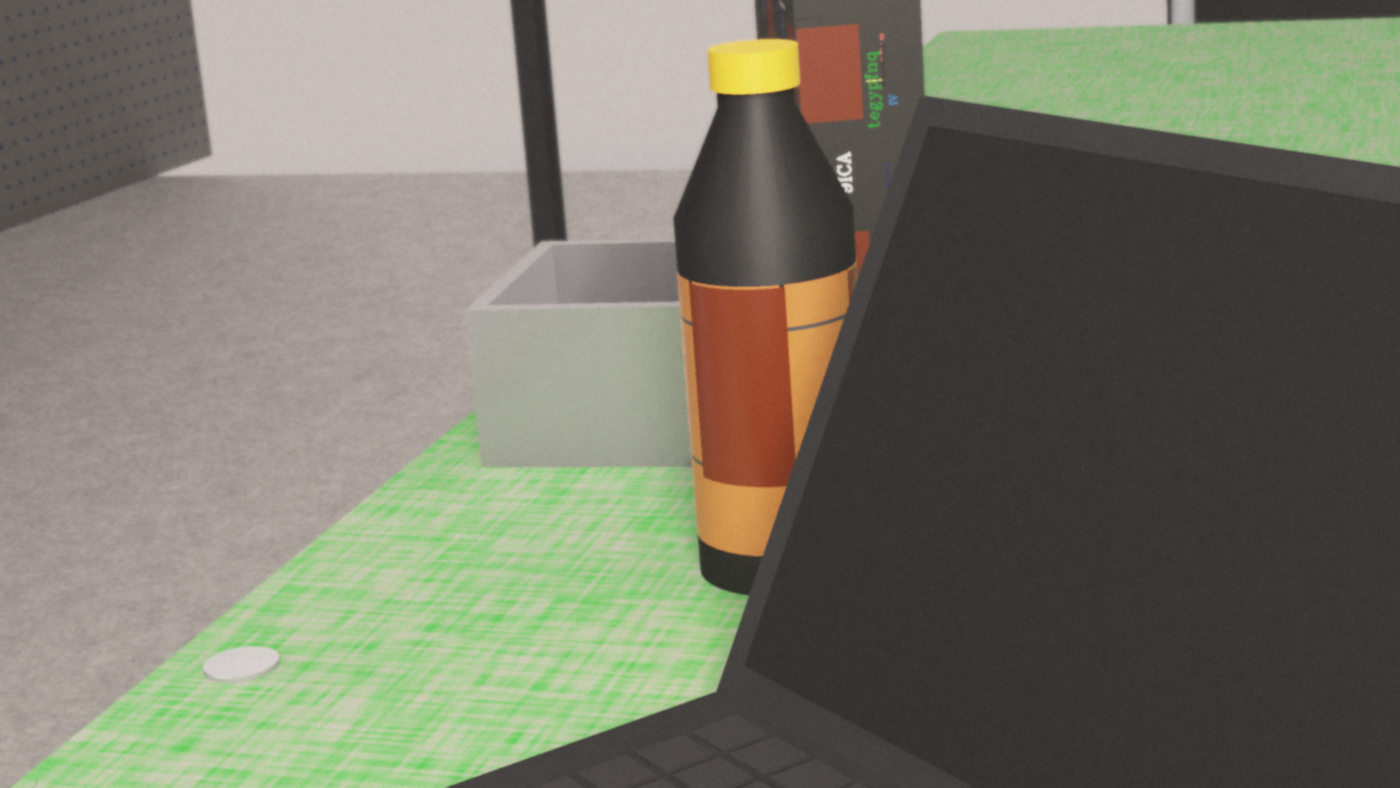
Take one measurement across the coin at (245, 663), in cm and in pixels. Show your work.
Physical size ≈ 2.5 cm
Edge pixels: (203, 671), (279, 658)
Size in the image = √((279 - 203)² + (671 - 658)²) = 77 px
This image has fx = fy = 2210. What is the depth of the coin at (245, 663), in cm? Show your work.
Distance = focal length · physical size / size in the image = 2210 · 2.5 / 77 = 71.8 cm
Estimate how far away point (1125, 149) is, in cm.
58.5
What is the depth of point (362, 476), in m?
3.48
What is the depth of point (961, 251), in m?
0.62
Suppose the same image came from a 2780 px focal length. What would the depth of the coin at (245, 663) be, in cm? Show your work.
Distance = focal length · physical size / size in the image = 2780 · 2.5 / 77 = 90.3 cm
